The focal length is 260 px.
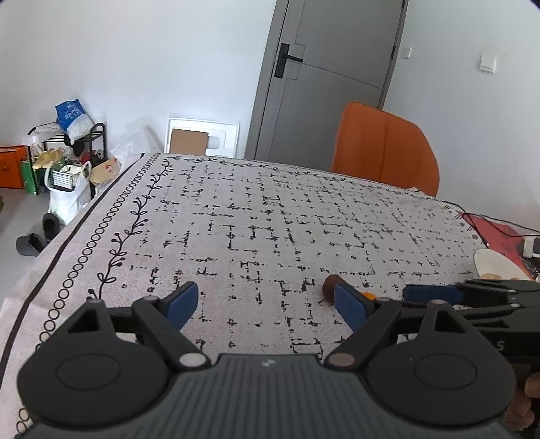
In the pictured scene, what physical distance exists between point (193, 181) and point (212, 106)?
132.8cm

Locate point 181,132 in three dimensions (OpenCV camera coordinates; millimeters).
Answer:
(-557, -555, 1480)

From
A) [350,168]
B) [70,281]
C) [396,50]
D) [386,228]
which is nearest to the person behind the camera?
[70,281]

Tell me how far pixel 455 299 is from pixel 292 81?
1567 millimetres

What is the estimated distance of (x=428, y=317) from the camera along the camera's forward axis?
0.243 ft

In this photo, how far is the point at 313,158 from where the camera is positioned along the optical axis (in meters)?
1.727

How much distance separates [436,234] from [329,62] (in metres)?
1.445

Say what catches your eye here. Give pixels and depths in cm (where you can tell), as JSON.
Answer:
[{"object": "orange chair", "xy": [385, 152], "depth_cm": 78.0}, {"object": "brown fruit", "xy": [331, 284]}, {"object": "plate", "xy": [489, 265]}]

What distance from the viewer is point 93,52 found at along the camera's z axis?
1095 millimetres

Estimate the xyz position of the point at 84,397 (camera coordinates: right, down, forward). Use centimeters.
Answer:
(-4.2, 4.0, 3.5)

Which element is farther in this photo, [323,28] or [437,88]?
[323,28]

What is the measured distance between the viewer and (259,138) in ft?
5.280

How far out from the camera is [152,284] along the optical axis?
185mm

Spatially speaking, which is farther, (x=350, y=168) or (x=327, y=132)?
(x=327, y=132)

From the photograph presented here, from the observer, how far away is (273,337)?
0.173 m

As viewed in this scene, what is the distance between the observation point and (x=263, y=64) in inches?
53.12

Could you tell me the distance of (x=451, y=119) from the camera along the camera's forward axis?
96.5 cm

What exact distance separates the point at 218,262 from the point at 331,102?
1604mm
